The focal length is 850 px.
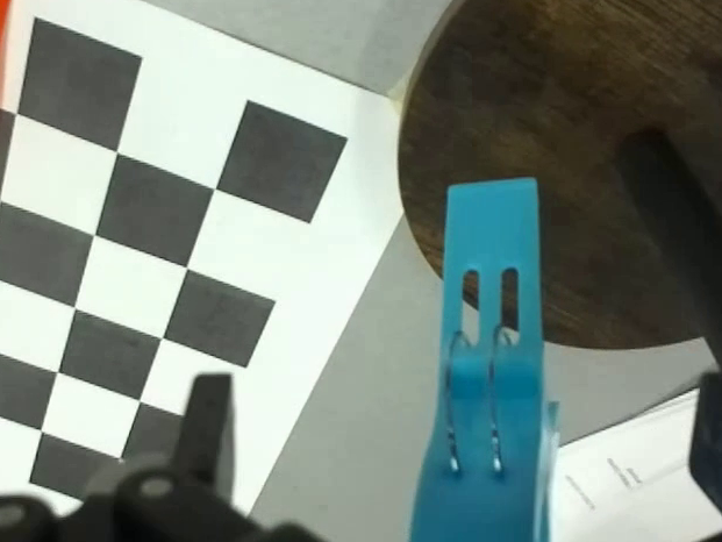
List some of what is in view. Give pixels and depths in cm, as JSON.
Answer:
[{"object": "blue clip", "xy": [491, 396], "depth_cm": 18.2}, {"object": "checkered sheet", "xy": [133, 280], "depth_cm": 35.7}]

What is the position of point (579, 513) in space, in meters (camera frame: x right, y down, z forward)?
(0.104, 0.116, 0.416)

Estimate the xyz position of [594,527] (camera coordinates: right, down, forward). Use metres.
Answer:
(0.113, 0.125, 0.421)

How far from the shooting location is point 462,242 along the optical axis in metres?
0.21

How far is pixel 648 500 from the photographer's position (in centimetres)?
40.9

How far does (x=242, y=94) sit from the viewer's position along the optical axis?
310mm

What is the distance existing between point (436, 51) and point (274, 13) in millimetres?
57

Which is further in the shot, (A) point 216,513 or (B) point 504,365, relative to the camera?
(B) point 504,365

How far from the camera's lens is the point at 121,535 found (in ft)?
0.35

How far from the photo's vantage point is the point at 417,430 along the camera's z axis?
39.4 cm

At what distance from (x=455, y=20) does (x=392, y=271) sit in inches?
4.22

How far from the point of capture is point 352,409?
39.0 cm

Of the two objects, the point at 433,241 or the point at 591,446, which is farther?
the point at 591,446

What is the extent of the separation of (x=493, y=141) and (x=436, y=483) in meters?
0.16

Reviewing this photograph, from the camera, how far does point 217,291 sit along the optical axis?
35.8 cm

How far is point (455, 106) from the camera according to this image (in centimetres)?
29.7

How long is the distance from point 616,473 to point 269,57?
0.25m

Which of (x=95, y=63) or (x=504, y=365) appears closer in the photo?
(x=504, y=365)
